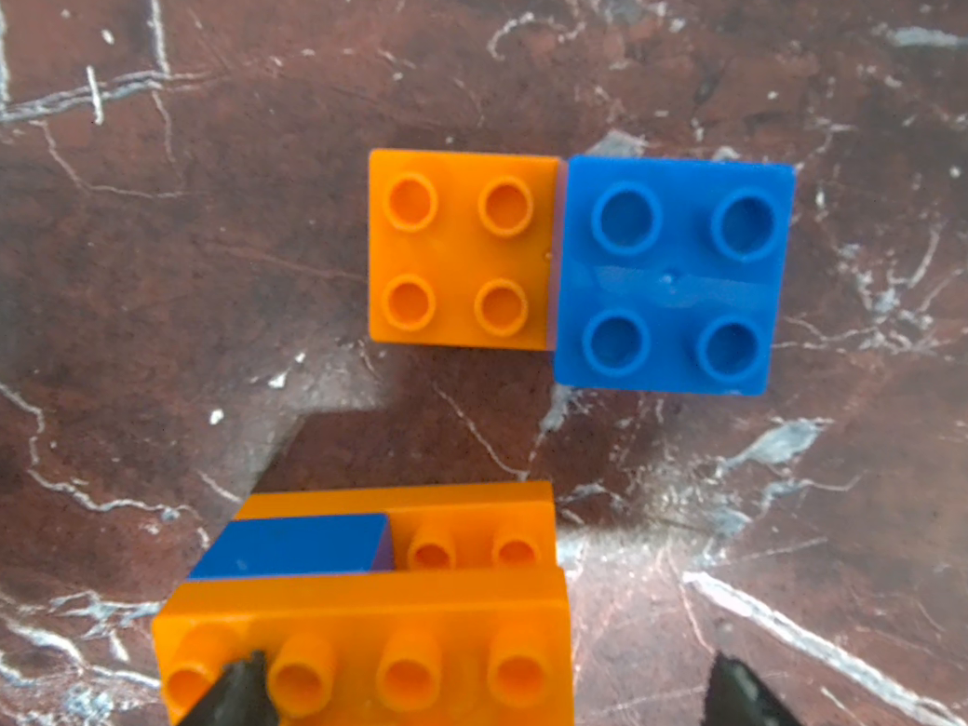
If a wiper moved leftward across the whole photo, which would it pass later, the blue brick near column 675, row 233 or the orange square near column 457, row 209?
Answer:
the orange square
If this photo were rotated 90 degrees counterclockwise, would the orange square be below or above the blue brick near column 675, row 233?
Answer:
below
